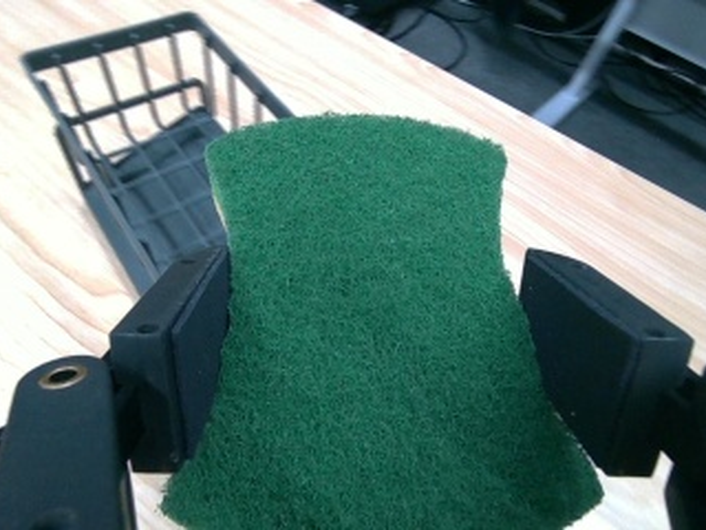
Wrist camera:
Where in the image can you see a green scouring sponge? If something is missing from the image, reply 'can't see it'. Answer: [371, 321]
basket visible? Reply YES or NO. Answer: YES.
